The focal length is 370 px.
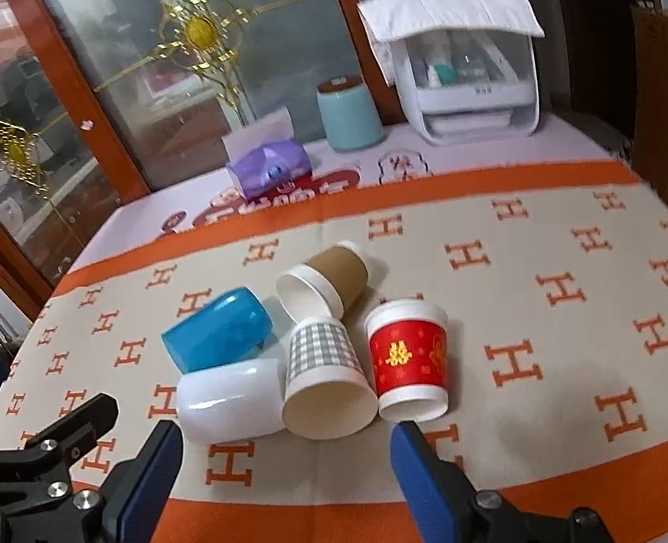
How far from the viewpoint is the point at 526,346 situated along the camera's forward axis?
0.962ft

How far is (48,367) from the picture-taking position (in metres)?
0.438

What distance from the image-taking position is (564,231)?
390 millimetres

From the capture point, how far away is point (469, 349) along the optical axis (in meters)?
0.307

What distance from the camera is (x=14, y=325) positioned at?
1145 mm

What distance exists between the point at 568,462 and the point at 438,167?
0.468 m

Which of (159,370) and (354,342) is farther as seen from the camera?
(159,370)

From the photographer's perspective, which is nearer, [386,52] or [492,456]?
[492,456]

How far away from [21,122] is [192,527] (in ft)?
3.700

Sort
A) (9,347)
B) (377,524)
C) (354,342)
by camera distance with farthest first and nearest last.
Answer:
(9,347) → (354,342) → (377,524)

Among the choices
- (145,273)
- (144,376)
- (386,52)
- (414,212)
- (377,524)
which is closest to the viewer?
(377,524)

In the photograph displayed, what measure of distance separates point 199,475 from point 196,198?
0.589 m

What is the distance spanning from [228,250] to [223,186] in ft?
0.846

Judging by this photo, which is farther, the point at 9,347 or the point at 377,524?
the point at 9,347

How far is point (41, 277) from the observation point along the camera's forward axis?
3.530 ft

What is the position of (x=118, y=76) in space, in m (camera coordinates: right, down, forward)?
(-0.475, -0.483, 0.663)

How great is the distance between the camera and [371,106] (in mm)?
643

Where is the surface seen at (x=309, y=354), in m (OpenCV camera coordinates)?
(-0.018, 0.061, 0.266)

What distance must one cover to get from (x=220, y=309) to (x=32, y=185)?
1002mm

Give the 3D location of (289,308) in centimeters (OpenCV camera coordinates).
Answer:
(-4.5, 3.7, 36.8)

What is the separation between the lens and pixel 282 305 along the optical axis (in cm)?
40.7

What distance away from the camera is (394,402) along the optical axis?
0.775 ft

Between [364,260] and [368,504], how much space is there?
0.741 feet
